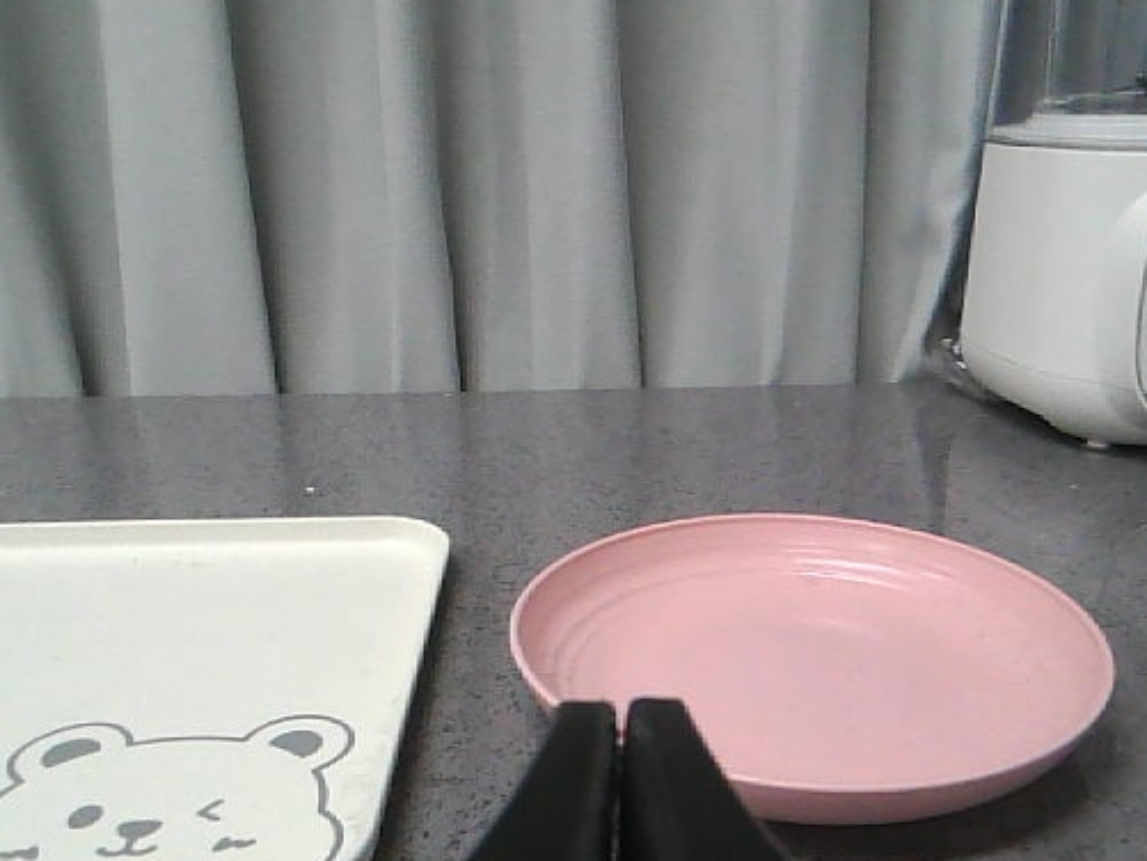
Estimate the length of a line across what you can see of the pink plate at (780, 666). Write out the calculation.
Real size ≈ 18.7 cm
Endpoints: (511, 647), (1114, 691)
Size in pixels = √((1114 − 511)² + (691 − 647)²) = 605 px
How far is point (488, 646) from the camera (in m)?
0.43
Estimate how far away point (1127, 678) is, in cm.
40.5
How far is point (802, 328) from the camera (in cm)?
79.8
